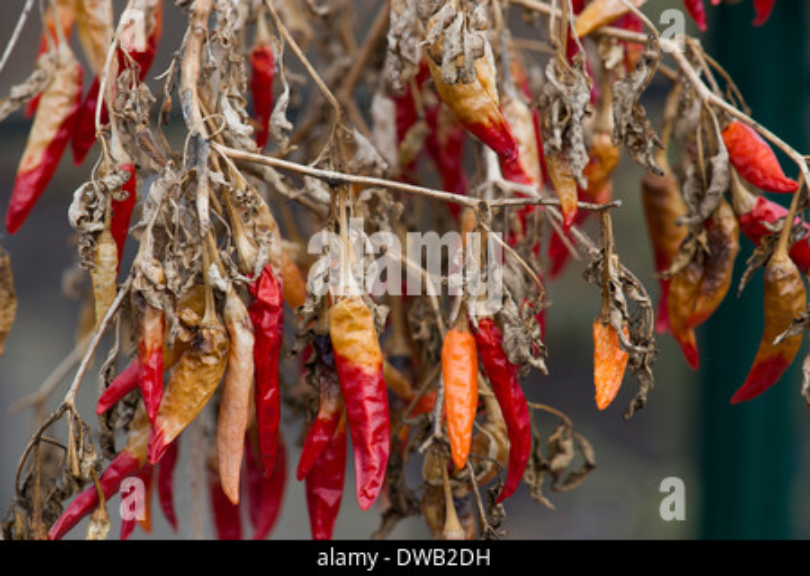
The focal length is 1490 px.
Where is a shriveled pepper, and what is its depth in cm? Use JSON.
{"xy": [362, 393], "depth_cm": 43.8}
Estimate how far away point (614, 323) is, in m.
0.432
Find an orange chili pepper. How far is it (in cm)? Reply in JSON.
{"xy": [459, 387], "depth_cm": 43.6}
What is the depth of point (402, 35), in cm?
45.5
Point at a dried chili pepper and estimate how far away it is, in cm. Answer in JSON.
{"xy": [234, 395], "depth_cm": 42.3}
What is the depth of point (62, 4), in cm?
49.7
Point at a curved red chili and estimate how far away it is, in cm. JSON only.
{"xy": [267, 359], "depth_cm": 44.0}
